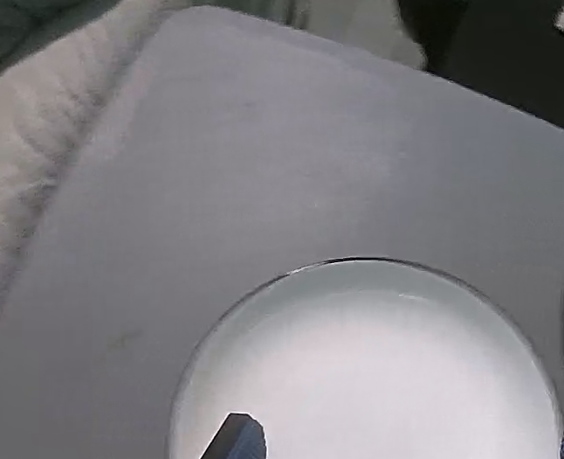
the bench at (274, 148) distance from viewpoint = 28.9 centimetres
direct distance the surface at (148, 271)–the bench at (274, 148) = 9.2 centimetres
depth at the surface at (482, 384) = 22.0 centimetres
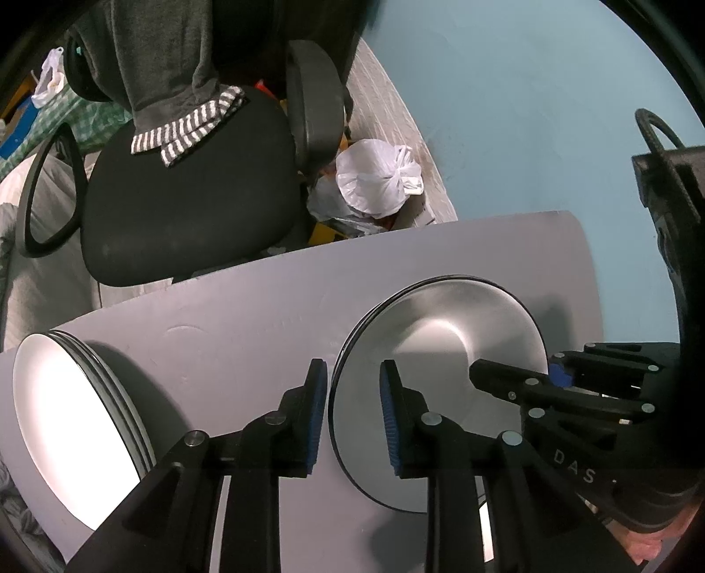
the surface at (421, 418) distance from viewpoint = 7.8 centimetres
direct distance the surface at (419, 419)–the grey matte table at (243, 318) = 13.5 centimetres
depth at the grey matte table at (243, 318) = 17.1 centimetres
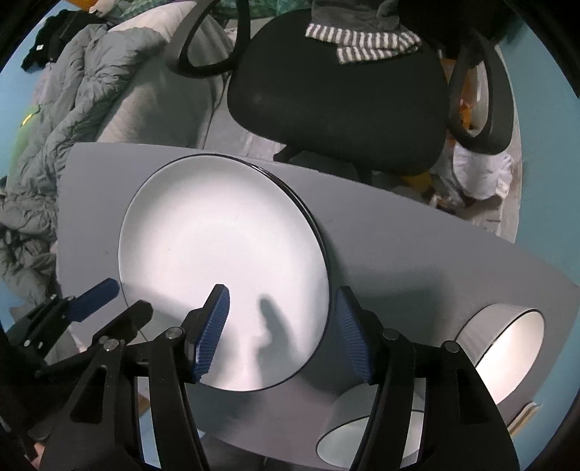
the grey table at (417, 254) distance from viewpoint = 15.1 centimetres
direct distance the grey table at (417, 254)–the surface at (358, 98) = 33.6 centimetres
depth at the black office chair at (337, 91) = 35.0 centimetres
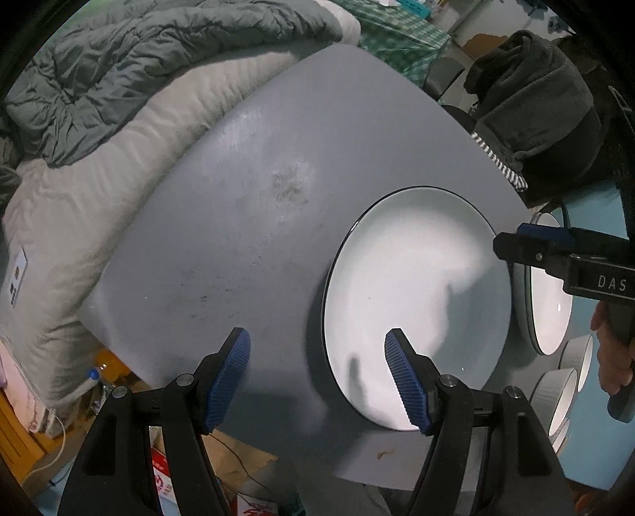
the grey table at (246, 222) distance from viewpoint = 14.7 centimetres
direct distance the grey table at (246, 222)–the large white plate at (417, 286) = 12.2 centimetres
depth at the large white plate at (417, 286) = 15.9 centimetres
